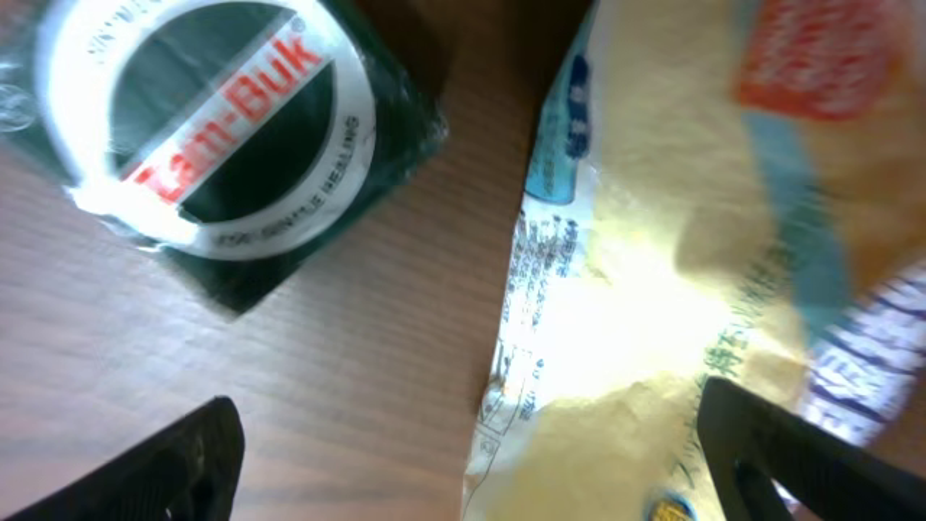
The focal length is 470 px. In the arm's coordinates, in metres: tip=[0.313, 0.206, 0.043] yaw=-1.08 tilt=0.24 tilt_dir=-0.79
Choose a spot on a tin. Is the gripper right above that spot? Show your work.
Tin: pixel (203, 130)
Going straight down, the gripper lands at: (419, 312)
Offset right in the image ≈ -0.045 m
Offset up in the image ≈ 0.058 m
Image right, in the arm's axes = (cos(yaw), sin(yaw)) = (cos(-1.08), sin(-1.08)) = (0.471, -0.882)
Image up, in the arm's axes = (-sin(yaw), cos(yaw)) = (0.882, 0.471)
Move = offset right × image right + offset up × image up = -0.045 × (0.471, -0.882) + 0.058 × (0.882, 0.471) = (0.030, 0.067) m
Target = tip + move = (0.313, 0.206) + (0.030, 0.067) = (0.343, 0.273) m
Length of the move = √(0.030² + 0.067²) = 0.073 m
Lined up (within 0.02 m)? 0.073 ≥ 0.02, so no
